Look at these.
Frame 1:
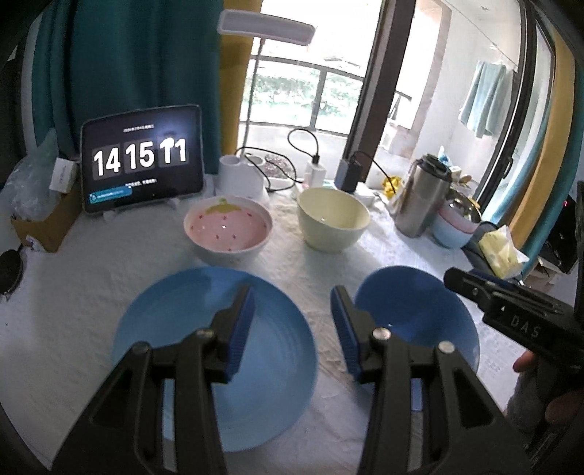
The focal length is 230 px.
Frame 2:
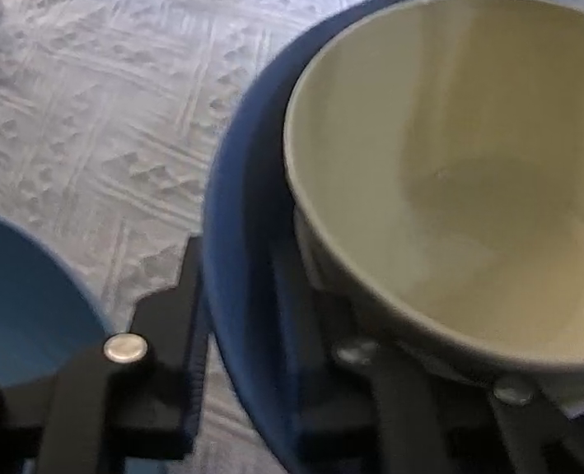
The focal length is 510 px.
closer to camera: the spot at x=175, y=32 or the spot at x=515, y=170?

Comparing the spot at x=175, y=32 and the spot at x=515, y=170, the smaller distance from the camera belongs to the spot at x=515, y=170.

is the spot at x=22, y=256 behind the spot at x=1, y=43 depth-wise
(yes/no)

No.

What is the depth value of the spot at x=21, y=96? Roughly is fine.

The distance from the camera to the spot at x=21, y=96 is 238 mm.

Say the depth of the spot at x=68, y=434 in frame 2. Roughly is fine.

Seen from the camera, the spot at x=68, y=434 in frame 2 lies at a depth of 62 mm.

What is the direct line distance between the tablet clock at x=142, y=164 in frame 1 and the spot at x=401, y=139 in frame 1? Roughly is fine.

Straight-line distance, the tablet clock at x=142, y=164 in frame 1 to the spot at x=401, y=139 in frame 1: 2302 mm.

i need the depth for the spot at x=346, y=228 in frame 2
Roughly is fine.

The photo places the spot at x=346, y=228 in frame 2 at a depth of 143 mm.

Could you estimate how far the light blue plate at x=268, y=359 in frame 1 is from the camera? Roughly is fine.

The range from the camera to the light blue plate at x=268, y=359 in frame 1 is 200 mm.

